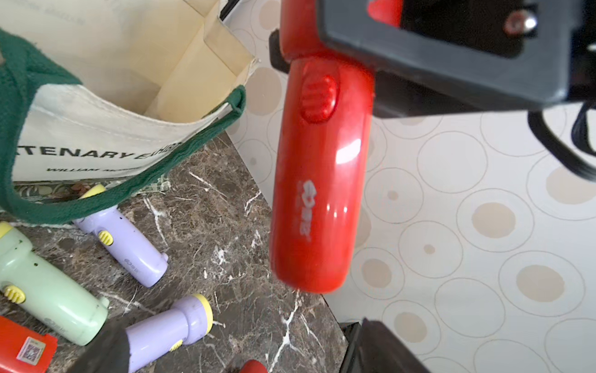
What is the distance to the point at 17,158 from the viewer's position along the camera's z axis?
0.159m

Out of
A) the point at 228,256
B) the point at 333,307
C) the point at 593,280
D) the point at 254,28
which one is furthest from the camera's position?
the point at 333,307

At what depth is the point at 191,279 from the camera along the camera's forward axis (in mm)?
398

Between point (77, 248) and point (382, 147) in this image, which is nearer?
point (77, 248)

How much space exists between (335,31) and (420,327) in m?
0.686

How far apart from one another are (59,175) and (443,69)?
23.7 centimetres

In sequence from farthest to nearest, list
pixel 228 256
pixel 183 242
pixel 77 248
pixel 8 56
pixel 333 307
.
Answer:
pixel 333 307 > pixel 228 256 > pixel 183 242 > pixel 77 248 > pixel 8 56

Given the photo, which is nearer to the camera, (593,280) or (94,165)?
(94,165)

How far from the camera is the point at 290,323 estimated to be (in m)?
0.525

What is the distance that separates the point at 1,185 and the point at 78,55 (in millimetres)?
243

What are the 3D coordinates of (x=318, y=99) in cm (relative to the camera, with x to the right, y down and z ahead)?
(0.6, -3.0, 11.3)

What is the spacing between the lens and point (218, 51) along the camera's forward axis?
12.33 inches

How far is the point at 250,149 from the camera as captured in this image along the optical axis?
0.739m

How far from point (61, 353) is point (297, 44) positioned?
0.311 metres

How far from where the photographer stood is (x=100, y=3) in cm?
29.0

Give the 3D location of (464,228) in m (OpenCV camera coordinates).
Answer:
(0.286, 0.066, 0.613)

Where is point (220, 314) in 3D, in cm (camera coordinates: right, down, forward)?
(-10.8, 16.1, 41.1)

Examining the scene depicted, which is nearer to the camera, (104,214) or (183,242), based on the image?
(104,214)

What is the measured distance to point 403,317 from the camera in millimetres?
681

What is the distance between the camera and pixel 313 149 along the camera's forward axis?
11.7 cm

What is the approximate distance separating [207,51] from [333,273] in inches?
10.98

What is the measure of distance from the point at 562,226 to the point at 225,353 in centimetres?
54.5

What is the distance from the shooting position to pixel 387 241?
0.665 m
